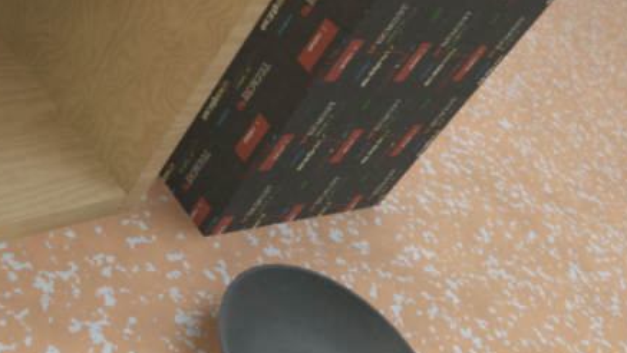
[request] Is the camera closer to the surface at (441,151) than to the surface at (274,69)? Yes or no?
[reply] no
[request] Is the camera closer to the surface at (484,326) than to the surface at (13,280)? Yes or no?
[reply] no
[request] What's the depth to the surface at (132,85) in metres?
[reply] Somewhere near 0.519m.
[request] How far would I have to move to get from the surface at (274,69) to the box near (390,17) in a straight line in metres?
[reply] Around 0.073m, point to point.
